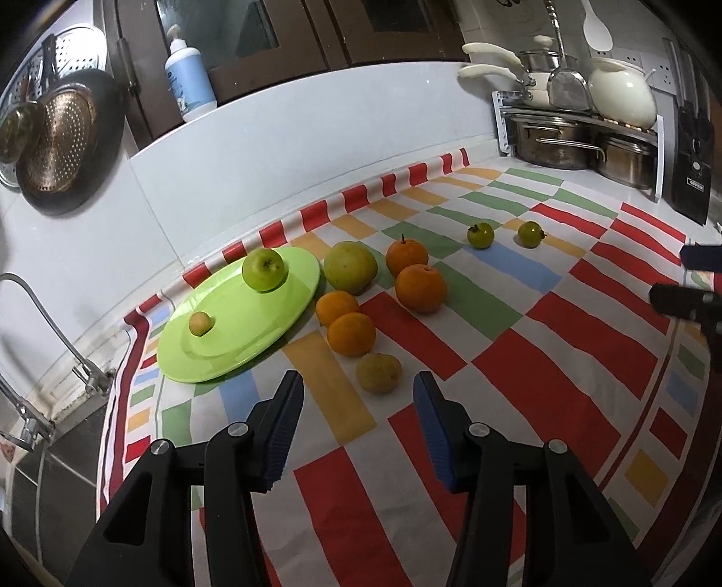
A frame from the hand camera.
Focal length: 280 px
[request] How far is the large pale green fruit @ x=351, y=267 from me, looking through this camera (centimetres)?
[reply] 24.2 cm, roughly.
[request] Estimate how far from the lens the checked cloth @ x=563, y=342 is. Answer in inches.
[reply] The depth is 6.2 in.
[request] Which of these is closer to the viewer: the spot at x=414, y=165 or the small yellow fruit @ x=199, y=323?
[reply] The small yellow fruit @ x=199, y=323 is closest.
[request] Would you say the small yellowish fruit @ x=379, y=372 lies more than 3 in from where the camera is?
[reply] Yes.
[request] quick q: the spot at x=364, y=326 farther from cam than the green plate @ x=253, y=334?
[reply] No.
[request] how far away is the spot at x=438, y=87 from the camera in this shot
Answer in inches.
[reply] The spot at x=438, y=87 sits about 16.2 in away.
